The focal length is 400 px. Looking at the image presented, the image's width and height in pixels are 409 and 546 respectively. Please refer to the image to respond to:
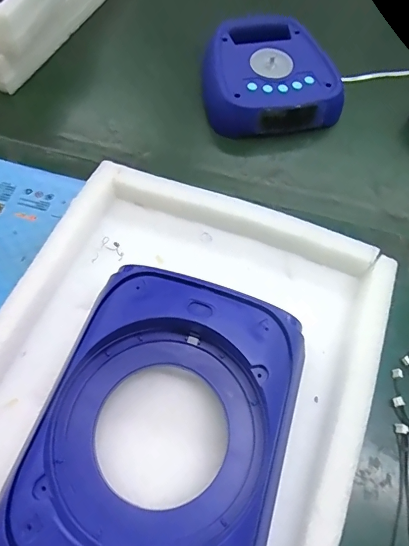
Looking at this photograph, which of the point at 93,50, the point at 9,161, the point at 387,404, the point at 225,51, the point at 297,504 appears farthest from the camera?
the point at 93,50

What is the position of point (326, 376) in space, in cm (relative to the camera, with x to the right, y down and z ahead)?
(10.1, 8.5, 32.8)

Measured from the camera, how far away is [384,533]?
11.61 inches

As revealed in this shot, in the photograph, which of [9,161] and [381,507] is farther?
[9,161]

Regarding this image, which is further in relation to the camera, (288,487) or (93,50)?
(93,50)

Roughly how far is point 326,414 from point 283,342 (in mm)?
73

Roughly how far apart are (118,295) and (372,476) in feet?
0.801

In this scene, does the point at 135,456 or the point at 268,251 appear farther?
the point at 268,251

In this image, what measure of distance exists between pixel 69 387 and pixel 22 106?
0.403m

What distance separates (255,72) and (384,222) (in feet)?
0.794

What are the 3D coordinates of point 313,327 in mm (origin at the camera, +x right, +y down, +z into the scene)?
(96, 48, 349)

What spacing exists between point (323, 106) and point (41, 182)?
13.04 inches

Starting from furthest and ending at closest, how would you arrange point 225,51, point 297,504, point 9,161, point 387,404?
point 225,51 → point 9,161 → point 387,404 → point 297,504

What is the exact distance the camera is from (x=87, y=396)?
0.284 m

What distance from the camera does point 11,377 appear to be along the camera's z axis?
316 mm

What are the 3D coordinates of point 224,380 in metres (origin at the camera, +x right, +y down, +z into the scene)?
(0.015, 0.081, 0.296)

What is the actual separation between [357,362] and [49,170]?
0.364 metres

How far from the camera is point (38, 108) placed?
50.7 centimetres

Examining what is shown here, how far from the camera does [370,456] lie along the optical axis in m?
0.318

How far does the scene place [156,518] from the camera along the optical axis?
258 millimetres

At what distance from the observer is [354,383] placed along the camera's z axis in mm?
301

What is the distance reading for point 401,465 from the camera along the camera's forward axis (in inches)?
12.44

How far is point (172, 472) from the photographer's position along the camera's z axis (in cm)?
29.2
